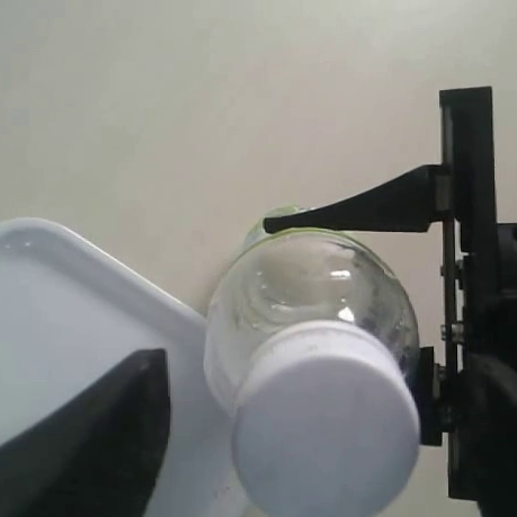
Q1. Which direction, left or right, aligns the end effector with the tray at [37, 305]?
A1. Left, that's it.

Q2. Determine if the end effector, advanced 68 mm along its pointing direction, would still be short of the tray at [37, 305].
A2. Yep.

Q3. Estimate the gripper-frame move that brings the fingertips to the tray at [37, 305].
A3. Shift 148 mm to the left, 62 mm down and 165 mm forward.

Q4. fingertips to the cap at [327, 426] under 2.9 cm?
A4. Yep.

